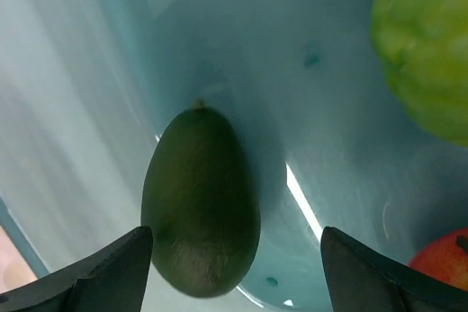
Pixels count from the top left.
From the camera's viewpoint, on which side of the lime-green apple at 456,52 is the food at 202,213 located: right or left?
left
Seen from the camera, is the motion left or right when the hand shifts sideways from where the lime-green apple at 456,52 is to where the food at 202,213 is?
left
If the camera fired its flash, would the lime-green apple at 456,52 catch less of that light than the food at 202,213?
no
